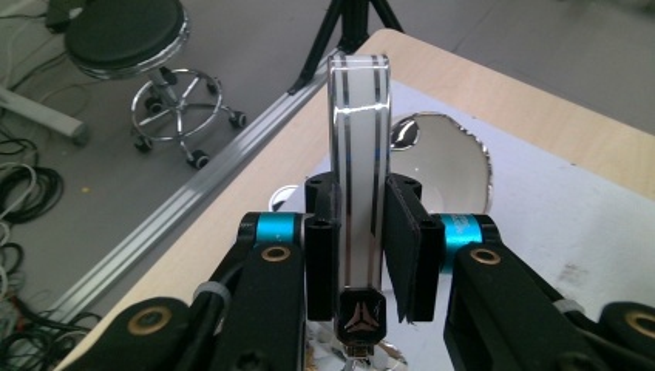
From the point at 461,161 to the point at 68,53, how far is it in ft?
3.226

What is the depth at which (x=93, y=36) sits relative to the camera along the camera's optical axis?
0.857 metres

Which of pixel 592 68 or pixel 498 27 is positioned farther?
pixel 498 27

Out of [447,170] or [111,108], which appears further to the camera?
[111,108]

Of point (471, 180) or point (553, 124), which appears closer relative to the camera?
point (471, 180)

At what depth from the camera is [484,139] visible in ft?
1.388

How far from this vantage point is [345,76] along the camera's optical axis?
9.1 cm

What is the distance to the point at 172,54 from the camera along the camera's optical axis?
86.9cm

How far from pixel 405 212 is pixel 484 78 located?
1.634ft

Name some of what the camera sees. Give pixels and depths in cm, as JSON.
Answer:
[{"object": "flat white strip", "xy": [359, 132], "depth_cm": 9.2}]

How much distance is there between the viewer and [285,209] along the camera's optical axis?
390 mm

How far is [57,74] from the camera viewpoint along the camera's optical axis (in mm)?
1437

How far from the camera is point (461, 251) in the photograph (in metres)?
0.073

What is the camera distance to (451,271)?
78mm

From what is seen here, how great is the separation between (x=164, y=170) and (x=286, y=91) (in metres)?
0.542

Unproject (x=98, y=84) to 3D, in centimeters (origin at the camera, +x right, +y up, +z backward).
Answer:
(-95.9, 42.2, -139.6)

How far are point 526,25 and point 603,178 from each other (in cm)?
138.6

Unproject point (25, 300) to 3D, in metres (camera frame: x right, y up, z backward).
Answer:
(-0.892, -0.345, -0.986)
